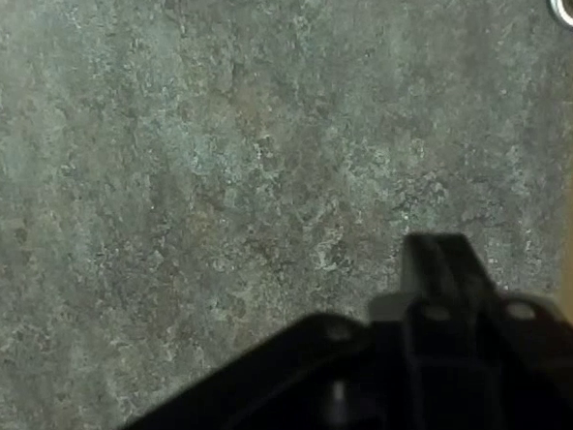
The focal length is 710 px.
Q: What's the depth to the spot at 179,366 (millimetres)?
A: 1362 millimetres
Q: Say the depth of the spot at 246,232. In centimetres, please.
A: 120.4 centimetres
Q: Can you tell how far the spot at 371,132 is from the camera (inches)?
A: 43.1 inches
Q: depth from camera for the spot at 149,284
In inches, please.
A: 50.3 inches
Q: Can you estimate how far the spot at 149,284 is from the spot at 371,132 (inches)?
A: 19.2 inches
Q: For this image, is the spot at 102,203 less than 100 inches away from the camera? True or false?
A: True
